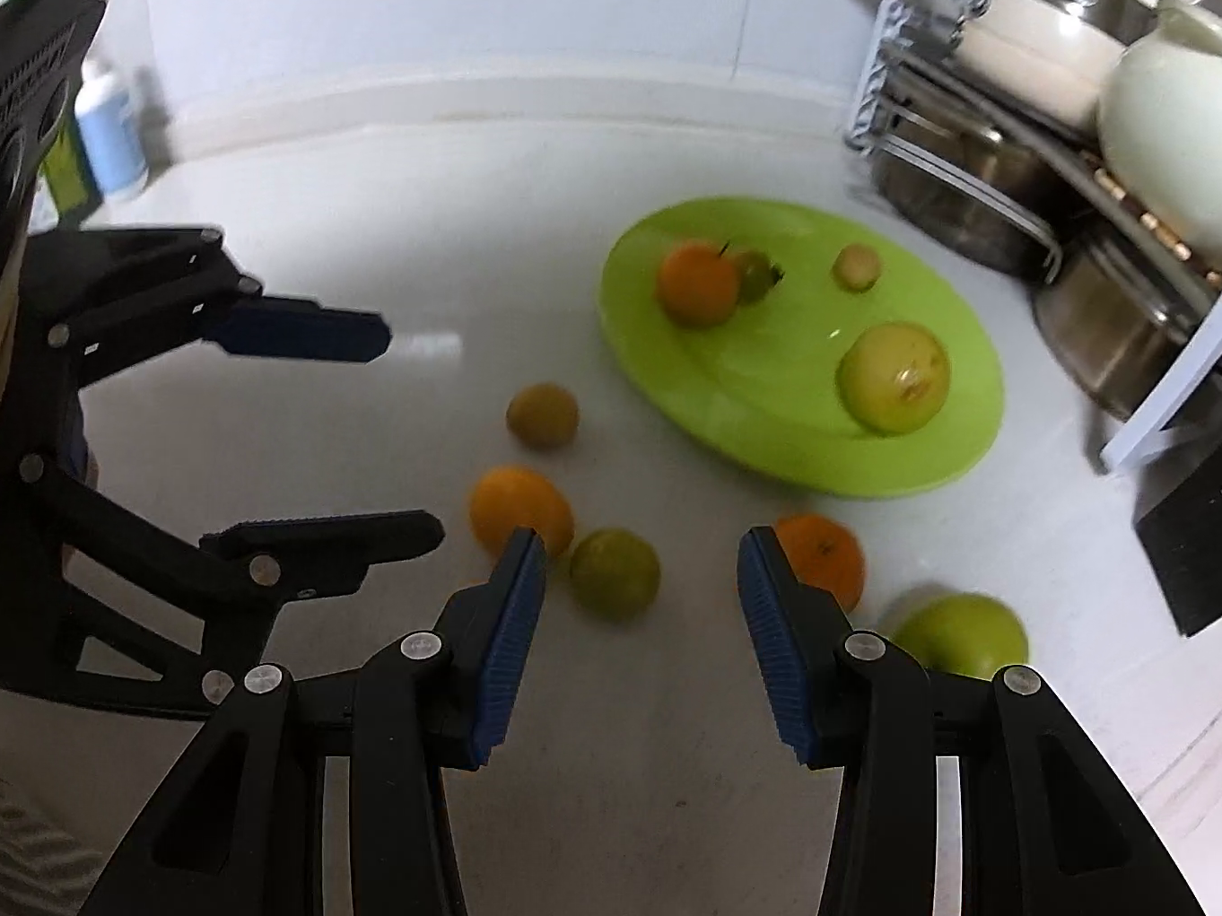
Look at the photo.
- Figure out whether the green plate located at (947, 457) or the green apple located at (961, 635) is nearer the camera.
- the green apple
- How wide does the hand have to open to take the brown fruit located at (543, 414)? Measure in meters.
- 0.029 meters
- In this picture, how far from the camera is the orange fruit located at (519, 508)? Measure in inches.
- 6.6 inches
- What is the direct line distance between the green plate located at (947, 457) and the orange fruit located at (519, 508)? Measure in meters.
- 0.178 meters
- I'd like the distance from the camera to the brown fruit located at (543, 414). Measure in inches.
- 8.1 inches
